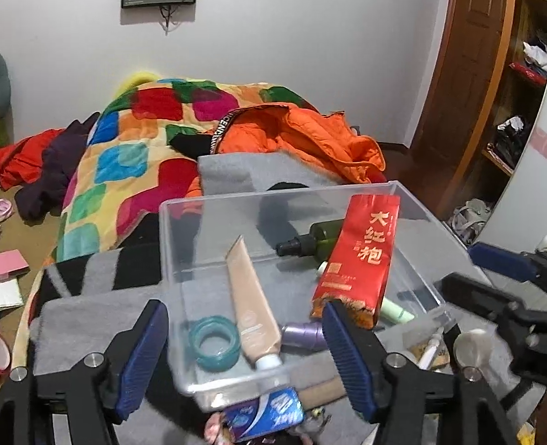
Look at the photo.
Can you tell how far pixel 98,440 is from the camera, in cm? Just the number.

3.8

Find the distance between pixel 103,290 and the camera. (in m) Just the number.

0.231

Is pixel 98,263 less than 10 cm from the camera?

No.

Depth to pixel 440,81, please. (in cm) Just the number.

180.2

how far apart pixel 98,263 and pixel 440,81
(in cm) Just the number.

251.9

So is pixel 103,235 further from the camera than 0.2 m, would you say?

Yes.

